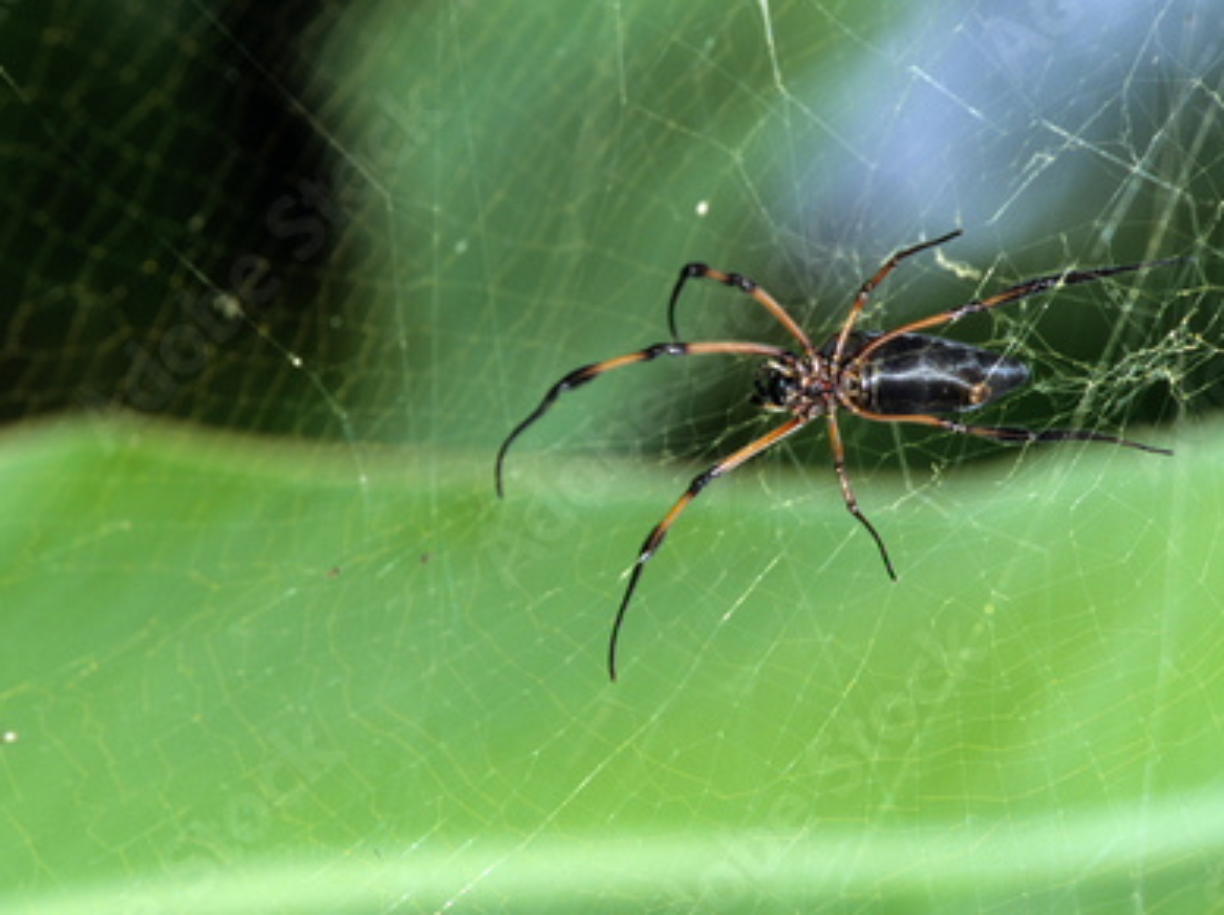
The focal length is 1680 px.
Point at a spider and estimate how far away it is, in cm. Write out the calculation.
Position in the image: (844, 382)
Edge pixels: (498, 463), (1178, 262)
Size in pixels = sqrt((1178 - 498)**2 + (463 - 262)**2) = 709 px
Real size ~ 9.0 cm
Distance from the camera = focal length * real size / size in pixels = 1680 * 9.0 / 709 = 21.3 cm
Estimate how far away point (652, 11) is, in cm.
19.7
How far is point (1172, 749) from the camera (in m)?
0.17
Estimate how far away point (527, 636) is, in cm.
18.5
